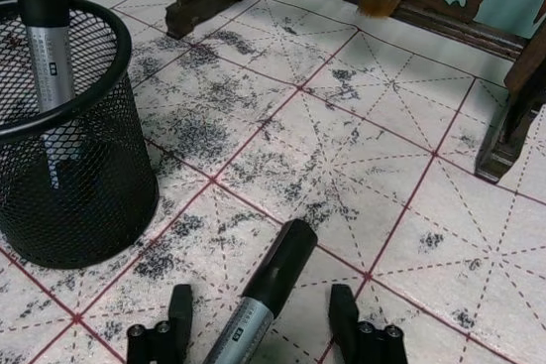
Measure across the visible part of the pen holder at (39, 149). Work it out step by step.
Real size ≈ 12.5 cm
Edge pixels: (13, 2), (61, 266)
Size in the image = √((61 - 13)² + (266 - 2)²) = 268 px
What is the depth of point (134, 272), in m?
0.194
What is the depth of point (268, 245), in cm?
20.5
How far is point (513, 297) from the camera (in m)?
0.187
